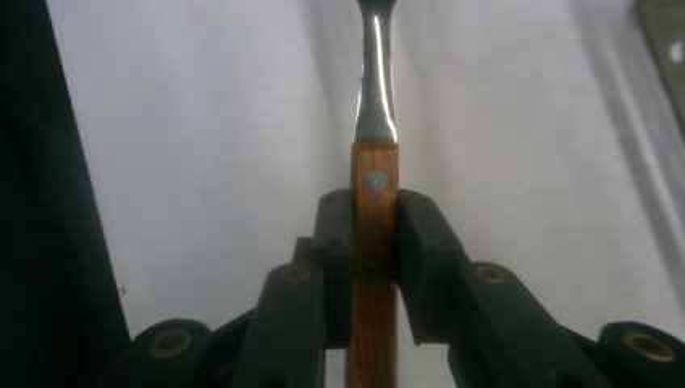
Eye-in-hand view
Prompt: Depth-wise, which is further back, the spot at pixel (84, 348) or the fork near (374, 243)?
Options: the fork near (374, 243) | the spot at pixel (84, 348)
Response: the spot at pixel (84, 348)

Prompt: Is distance camera to the spot at pixel (390, 278) smaller than 17 cm?
Options: Yes | No
Response: Yes

Prompt: what is distance of the spot at pixel (178, 177) to the camera
Options: 30.4 cm | 14.1 cm
Response: 14.1 cm

Prompt: how much farther is the spot at pixel (41, 301) compared to the spot at pixel (412, 206)
Options: 6.5 cm | 3.9 cm
Response: 6.5 cm

Prompt: Checking: how far is the spot at pixel (96, 304) from my camera right now?
Options: 150.3 cm | 32.4 cm | 15.0 cm | 69.8 cm
Response: 15.0 cm

Prompt: 9 cm — is the spot at pixel (474, 231) closer than that to the camera?
Options: Yes | No
Response: No

